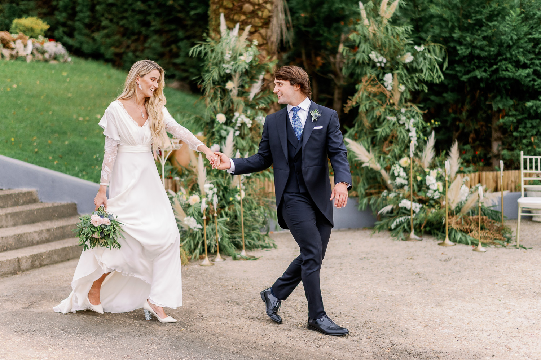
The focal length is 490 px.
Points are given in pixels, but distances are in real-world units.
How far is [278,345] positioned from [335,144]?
1433 millimetres

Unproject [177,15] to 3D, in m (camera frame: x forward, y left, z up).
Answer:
(13.04, 2.47, 4.36)

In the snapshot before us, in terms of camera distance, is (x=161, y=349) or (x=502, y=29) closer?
(x=161, y=349)

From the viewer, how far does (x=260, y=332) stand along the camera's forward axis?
3521mm

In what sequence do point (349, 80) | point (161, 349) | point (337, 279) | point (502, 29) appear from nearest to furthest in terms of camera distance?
point (161, 349) → point (337, 279) → point (502, 29) → point (349, 80)

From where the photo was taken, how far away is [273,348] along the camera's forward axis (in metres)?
3.25

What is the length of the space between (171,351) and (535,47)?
752 centimetres

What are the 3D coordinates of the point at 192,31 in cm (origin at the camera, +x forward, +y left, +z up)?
(1292, 206, 388)

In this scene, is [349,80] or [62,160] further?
[349,80]

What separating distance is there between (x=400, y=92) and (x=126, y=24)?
8.99 metres

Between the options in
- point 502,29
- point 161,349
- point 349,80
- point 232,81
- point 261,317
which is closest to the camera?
point 161,349

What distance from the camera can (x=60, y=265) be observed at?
517 centimetres

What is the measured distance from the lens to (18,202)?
5.88 m

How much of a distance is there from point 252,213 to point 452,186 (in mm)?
2559

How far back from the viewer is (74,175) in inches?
269

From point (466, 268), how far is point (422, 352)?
2.25 meters

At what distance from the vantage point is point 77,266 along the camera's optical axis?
143 inches

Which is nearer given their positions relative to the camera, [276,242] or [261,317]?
[261,317]

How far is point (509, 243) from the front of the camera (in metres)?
6.20

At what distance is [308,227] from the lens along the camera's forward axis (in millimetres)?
3449

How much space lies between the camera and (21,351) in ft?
9.97

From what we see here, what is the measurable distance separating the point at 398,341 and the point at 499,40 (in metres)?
6.08

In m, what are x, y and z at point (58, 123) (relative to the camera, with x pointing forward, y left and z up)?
(8.90, 3.83, 1.02)
